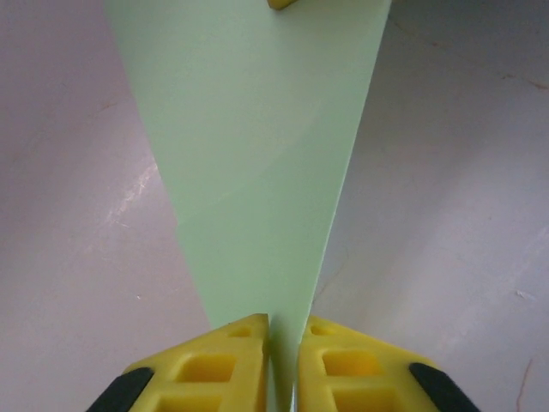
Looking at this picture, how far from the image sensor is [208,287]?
0.119 meters

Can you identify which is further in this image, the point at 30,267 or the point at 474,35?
the point at 30,267

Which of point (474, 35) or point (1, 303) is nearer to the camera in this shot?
point (474, 35)

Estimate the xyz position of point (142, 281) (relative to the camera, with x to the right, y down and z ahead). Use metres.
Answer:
(-0.049, 0.028, 0.126)

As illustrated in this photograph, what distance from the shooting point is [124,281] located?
0.416 feet

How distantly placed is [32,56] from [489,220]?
0.188 m

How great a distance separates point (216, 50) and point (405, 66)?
0.222ft

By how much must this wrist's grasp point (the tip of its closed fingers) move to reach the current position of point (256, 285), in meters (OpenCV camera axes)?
(-0.008, -0.008, 0.021)

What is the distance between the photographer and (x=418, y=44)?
0.114m

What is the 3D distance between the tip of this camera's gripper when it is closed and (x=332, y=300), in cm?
2.6

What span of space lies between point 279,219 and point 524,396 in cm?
9.2

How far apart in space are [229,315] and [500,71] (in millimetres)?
121

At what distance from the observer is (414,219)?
0.360ft

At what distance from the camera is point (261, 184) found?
11.7 cm

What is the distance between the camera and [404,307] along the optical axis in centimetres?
10.8

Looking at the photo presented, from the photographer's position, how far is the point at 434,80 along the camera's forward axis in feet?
0.367

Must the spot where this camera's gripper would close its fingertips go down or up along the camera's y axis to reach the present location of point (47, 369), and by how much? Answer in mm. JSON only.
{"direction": "down", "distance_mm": 29}

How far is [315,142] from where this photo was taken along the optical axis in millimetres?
116

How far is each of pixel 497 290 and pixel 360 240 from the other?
0.044m

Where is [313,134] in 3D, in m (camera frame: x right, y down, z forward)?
(0.013, -0.024, 0.116)

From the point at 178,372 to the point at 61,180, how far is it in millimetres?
107

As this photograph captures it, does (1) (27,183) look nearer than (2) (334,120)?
No

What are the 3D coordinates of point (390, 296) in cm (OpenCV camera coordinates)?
(3.8, 3.0, 10.9)

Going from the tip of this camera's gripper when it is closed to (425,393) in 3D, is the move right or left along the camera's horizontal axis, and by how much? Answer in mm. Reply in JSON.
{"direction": "right", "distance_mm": 23}

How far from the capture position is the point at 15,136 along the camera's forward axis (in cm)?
14.1
